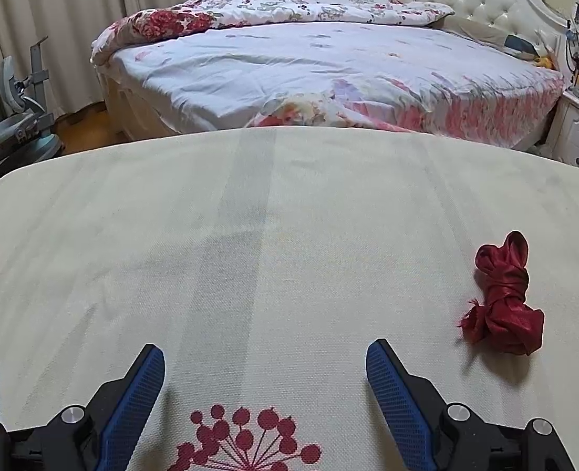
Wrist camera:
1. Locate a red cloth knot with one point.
(503, 304)
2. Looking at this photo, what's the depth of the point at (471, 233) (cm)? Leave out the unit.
18.1
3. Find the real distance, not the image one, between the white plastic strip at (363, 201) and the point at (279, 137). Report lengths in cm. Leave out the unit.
Not in the image.
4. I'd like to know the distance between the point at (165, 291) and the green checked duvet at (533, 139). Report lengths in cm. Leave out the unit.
No green checked duvet visible.
